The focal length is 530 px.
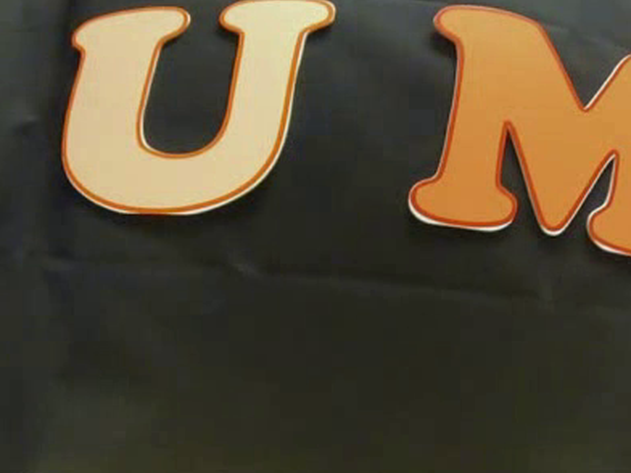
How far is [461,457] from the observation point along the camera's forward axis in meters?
0.56

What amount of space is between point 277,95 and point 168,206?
0.603ft

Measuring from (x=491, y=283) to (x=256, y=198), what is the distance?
11.24 inches

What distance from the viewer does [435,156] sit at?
1.858 feet

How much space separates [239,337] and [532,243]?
35.9cm

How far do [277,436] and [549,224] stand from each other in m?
0.43

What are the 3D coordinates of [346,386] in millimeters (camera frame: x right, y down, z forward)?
(35, 195, 564)

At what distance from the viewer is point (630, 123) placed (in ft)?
1.85

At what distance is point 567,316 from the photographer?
0.57m

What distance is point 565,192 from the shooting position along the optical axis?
1.843 ft

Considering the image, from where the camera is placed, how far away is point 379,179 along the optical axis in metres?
0.57

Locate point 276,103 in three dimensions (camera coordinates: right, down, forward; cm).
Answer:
(-4.7, -17.3, 57.0)

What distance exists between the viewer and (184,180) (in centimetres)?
56.4

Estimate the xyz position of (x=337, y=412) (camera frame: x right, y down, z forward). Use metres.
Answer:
(0.023, 0.231, 0.565)

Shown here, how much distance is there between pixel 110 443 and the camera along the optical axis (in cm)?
56.5

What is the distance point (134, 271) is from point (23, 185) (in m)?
0.20

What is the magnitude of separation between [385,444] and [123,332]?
35.1cm

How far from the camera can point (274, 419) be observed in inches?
22.25
